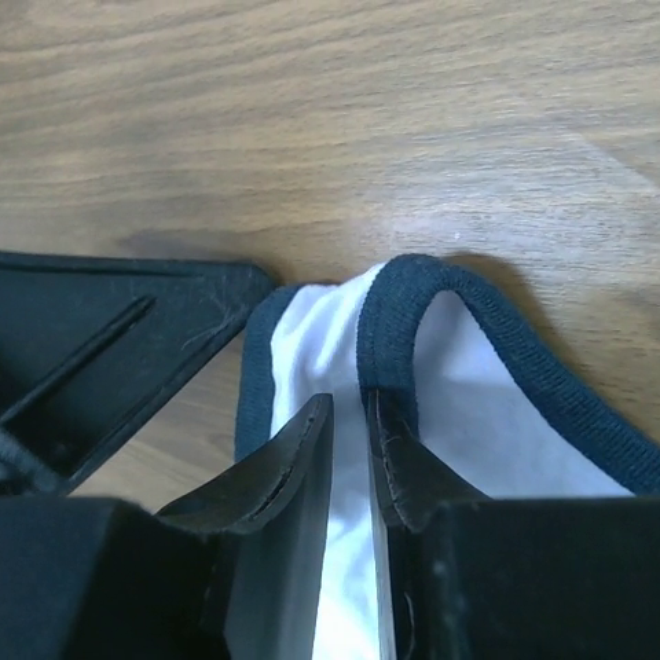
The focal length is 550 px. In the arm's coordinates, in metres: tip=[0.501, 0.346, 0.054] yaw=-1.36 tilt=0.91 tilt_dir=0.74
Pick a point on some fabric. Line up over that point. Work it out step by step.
Fabric: at (418, 329)
Where the gripper would land: (352, 403)
Error right in the image ≈ 0.019 m
Error up in the image ≈ 0.022 m
Image right, in the arm's axes = (cos(yaw), sin(yaw)) = (cos(-1.36), sin(-1.36)) = (0.209, -0.978)
Image up, in the arm's axes = (-sin(yaw), cos(yaw)) = (0.978, 0.209)
Move = error right · image right + error up · image up = 0.019 · (0.209, -0.978) + 0.022 · (0.978, 0.209) = (0.025, -0.014) m
Goal = tip + move = (0.501, 0.346) + (0.025, -0.014) = (0.526, 0.332) m
Length of the move = √(0.025² + (-0.014)²) = 0.029 m
Lined up before moving (within 0.02 m)? 0.029 ≥ 0.02, so no
